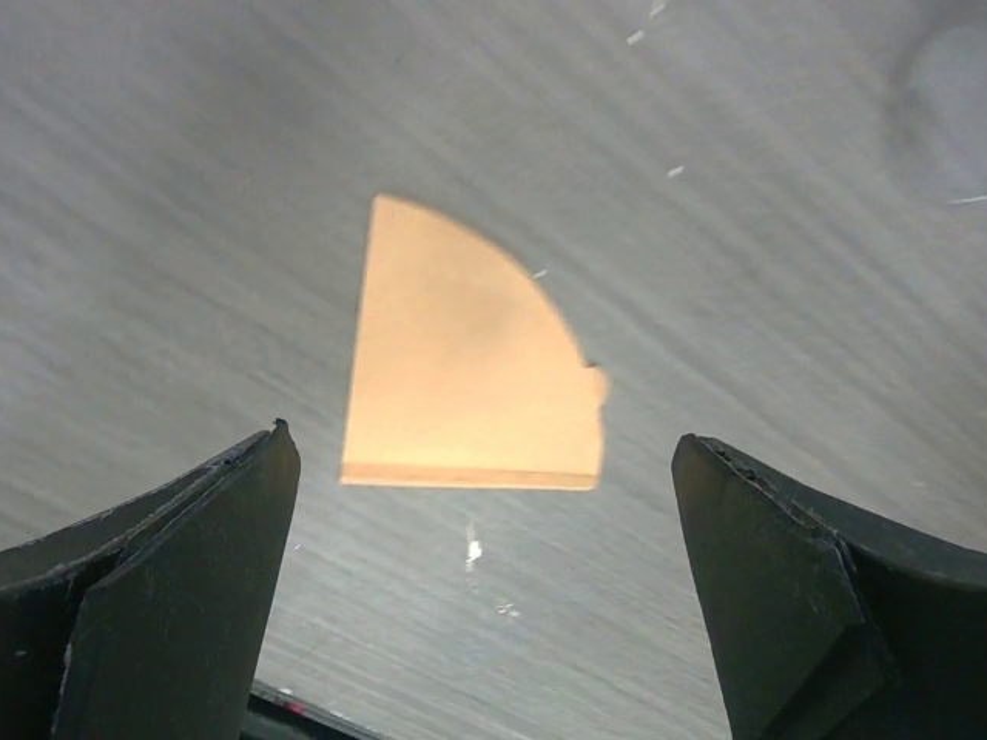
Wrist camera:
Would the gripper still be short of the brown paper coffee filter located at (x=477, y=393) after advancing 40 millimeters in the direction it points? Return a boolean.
True

